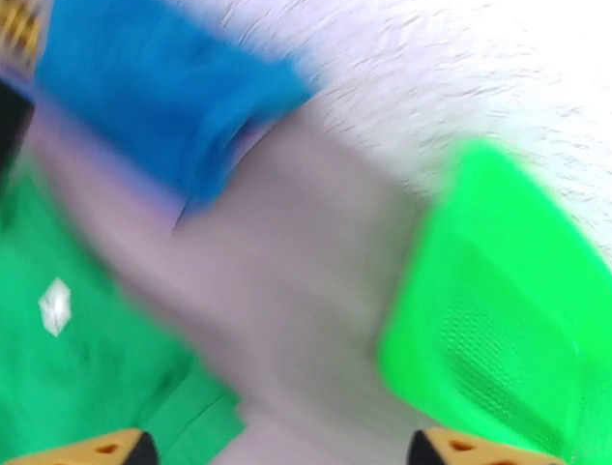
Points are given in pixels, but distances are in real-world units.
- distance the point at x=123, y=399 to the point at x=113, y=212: 13 cm
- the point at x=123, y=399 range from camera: 20 cm
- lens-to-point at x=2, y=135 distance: 8 cm
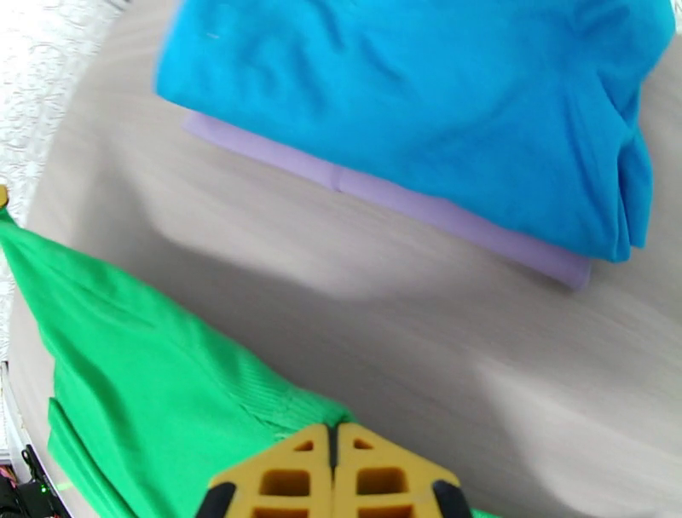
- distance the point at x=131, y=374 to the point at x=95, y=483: 15 cm
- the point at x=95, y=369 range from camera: 21 cm
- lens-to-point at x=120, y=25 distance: 35 cm
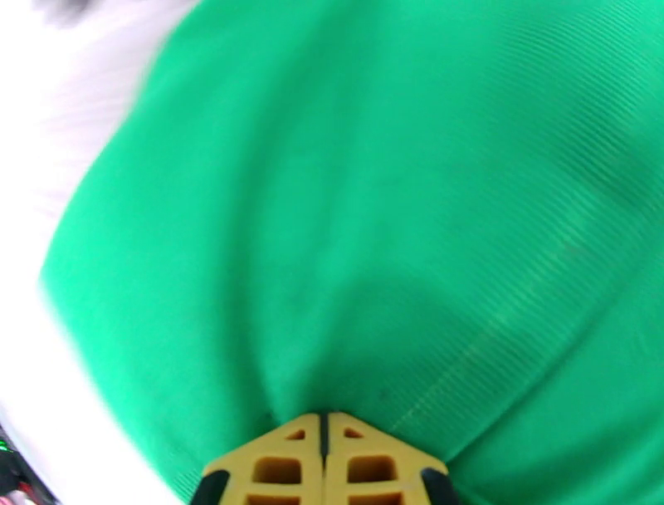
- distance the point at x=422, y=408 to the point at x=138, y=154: 13 cm
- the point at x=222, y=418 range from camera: 10 cm
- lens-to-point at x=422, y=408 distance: 8 cm
